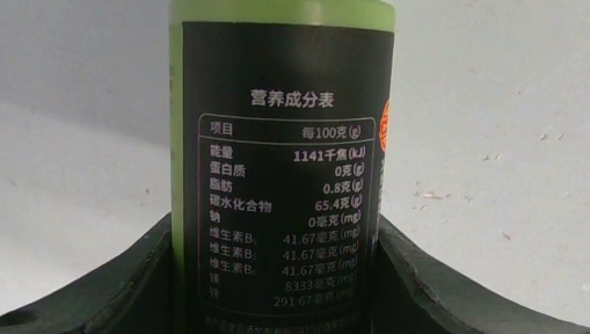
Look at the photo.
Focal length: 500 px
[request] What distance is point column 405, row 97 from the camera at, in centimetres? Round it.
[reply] About 16 centimetres
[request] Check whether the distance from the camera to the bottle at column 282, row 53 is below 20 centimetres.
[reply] Yes
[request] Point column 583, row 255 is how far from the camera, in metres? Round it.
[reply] About 0.17 metres
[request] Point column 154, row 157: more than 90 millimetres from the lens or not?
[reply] Yes
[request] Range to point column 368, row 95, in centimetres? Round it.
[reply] About 10 centimetres
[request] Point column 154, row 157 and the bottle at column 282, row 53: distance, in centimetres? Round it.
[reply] About 14 centimetres
